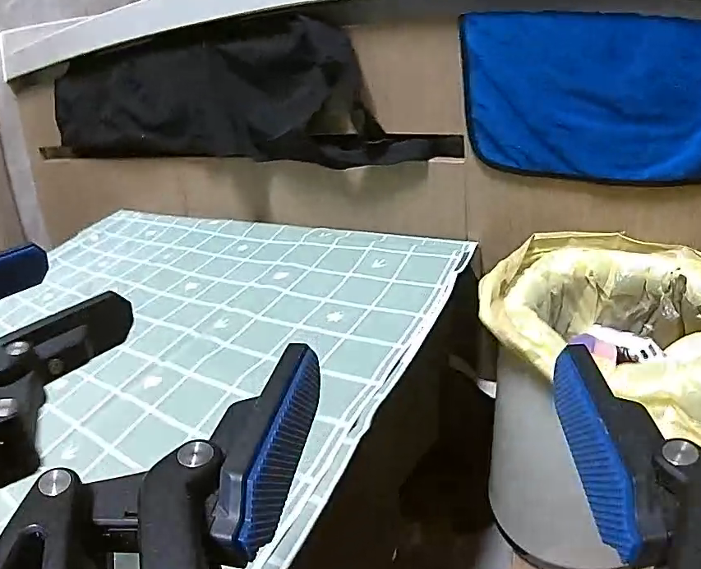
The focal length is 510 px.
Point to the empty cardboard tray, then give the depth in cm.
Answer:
I don't see the empty cardboard tray anywhere in the frame.
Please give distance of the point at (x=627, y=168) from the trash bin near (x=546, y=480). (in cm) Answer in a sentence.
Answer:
Between the point at (x=627, y=168) and the trash bin near (x=546, y=480), the distance is 31.7 cm.
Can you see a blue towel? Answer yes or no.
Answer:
yes
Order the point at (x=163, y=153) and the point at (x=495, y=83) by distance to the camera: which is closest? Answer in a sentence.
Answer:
Comparing the point at (x=163, y=153) and the point at (x=495, y=83), the smaller distance from the camera belongs to the point at (x=495, y=83).
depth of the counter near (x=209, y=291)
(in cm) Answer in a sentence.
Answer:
The counter near (x=209, y=291) lies at roughly 54.1 cm from the camera.
